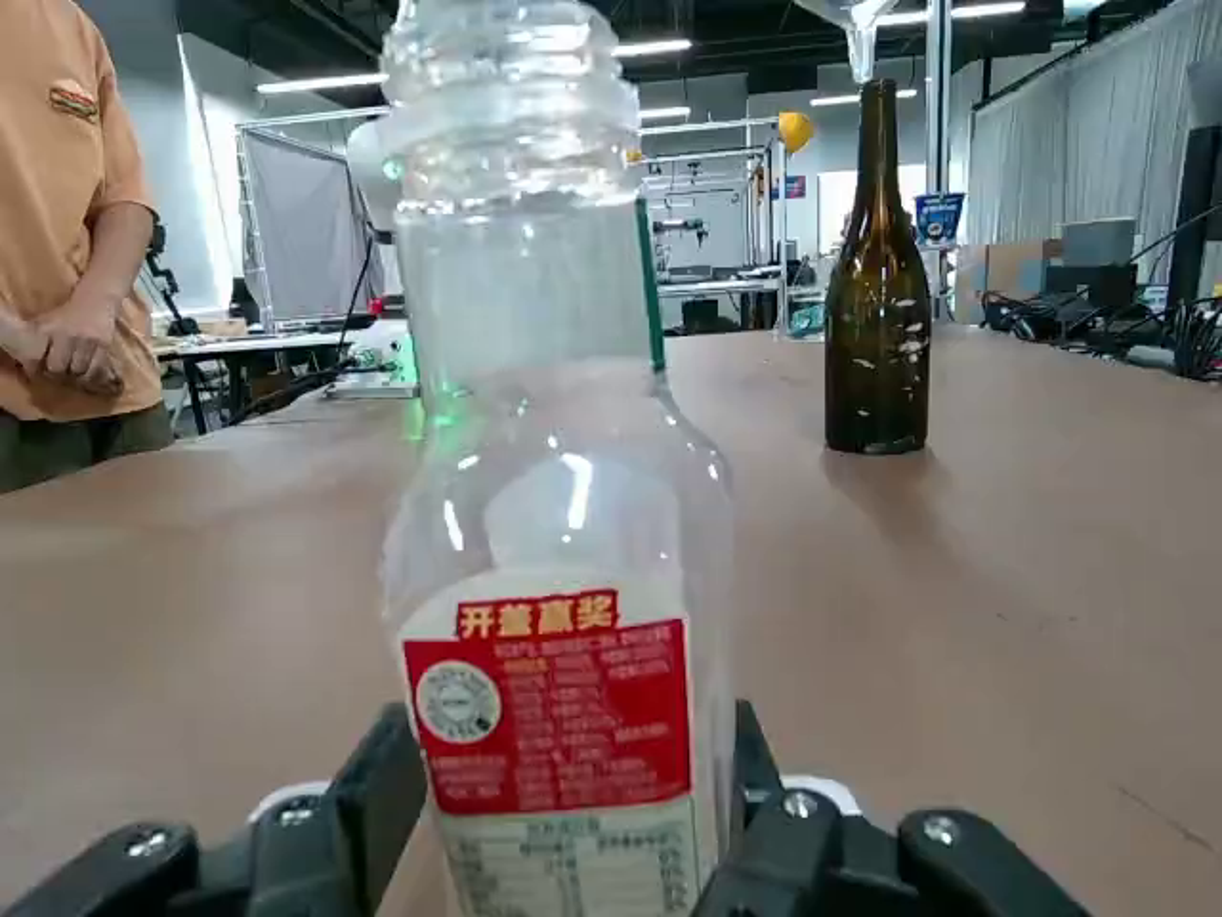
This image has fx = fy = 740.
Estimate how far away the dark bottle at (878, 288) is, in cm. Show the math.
Physical span ≈ 29.4 cm
Edges: (875, 454), (884, 81)
Span in pixels = sqrt((884 - 875)^2 + (454 - 81)^2) = 373 px
Distance = focal length * physical span / span in pixels = 740 * 29.4 / 373 = 58.3 cm
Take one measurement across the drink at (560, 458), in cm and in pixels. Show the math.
Physical span ≈ 4.8 cm
Edges: (423, 460), (717, 456)
Span in pixels = sqrt((717 - 423)^2 + (460 - 456)^2) = 294 px
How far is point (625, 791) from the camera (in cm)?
11.2
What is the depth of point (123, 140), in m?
1.06
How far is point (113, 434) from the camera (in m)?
1.07
